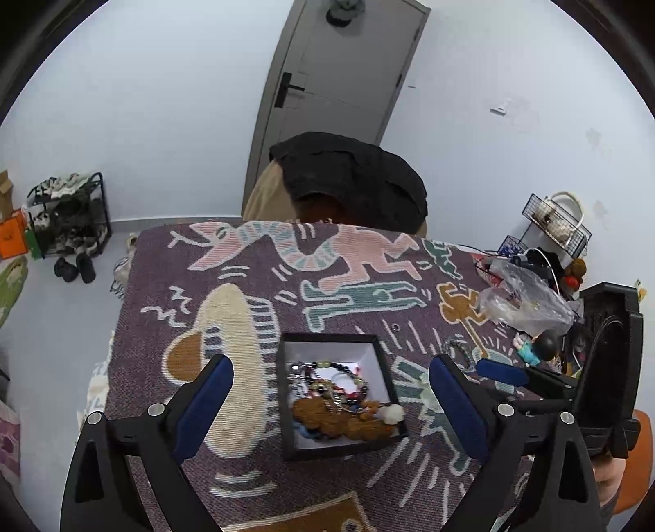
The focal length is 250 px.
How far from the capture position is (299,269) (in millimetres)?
405

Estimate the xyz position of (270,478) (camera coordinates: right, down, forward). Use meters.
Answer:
(-0.053, 0.175, 0.174)

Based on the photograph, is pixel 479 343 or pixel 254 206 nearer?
pixel 479 343

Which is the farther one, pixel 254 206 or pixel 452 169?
pixel 452 169

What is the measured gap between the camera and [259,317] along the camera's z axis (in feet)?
1.02

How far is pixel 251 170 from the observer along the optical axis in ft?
4.81

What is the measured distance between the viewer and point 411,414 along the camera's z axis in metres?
0.26

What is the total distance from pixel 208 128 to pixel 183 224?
1.24 meters

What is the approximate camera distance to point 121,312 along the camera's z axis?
23.3 cm

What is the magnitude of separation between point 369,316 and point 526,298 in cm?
41.4

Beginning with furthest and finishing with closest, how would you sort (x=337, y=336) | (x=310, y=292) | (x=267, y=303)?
1. (x=310, y=292)
2. (x=267, y=303)
3. (x=337, y=336)

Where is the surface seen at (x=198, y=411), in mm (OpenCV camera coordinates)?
(-48, 46, 75)

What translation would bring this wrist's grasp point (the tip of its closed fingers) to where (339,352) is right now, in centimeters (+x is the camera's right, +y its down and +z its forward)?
(1.2, 4.0, 14.3)

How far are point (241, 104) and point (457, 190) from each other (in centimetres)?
130.1

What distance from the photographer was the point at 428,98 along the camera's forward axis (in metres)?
1.14

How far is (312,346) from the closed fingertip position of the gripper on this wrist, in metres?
0.13

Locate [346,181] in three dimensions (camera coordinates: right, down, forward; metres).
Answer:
(0.045, -0.270, 0.623)

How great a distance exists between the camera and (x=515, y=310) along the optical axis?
0.43 m

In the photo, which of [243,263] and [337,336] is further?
[243,263]

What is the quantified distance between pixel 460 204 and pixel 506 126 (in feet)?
1.58

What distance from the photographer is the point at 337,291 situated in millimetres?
390

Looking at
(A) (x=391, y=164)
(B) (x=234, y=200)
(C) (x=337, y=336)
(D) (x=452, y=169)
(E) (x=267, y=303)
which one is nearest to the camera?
(C) (x=337, y=336)

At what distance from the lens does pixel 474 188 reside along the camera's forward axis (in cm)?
100.4

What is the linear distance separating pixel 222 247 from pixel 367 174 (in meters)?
0.46

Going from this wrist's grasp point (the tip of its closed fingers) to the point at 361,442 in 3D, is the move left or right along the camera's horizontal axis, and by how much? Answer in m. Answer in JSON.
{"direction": "right", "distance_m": 0.026}

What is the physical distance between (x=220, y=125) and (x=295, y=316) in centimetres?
143.4

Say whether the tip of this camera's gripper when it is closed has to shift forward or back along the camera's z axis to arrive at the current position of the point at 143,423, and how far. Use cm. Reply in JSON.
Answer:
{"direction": "back", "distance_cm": 7.5}
